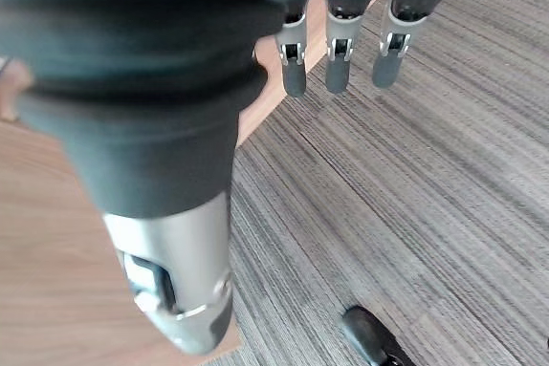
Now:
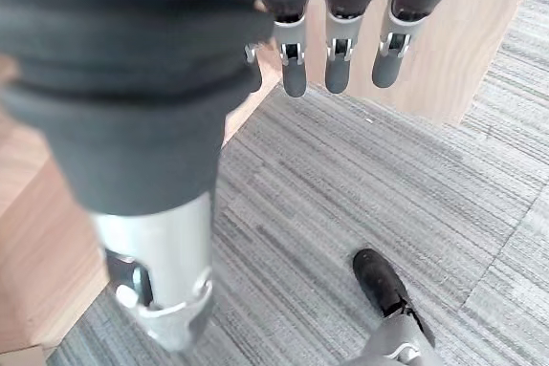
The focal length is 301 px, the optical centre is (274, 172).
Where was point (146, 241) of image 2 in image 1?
on the gripper
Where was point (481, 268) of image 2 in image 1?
out of view
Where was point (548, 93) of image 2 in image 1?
out of view
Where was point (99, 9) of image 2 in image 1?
on the gripper
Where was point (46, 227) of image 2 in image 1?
hidden
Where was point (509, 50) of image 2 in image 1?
out of view
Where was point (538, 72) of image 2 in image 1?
out of view
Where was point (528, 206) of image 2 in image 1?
out of view
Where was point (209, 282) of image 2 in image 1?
on the gripper
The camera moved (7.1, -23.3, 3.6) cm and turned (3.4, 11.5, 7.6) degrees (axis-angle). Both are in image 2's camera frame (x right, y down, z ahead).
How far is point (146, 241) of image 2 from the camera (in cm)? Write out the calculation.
In image 1: it moves with the camera, so can't triangulate
Estimated depth ≈ 7.3 cm
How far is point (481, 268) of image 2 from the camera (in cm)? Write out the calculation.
In image 1: out of view, so can't triangulate
Estimated depth ≈ 49.3 cm
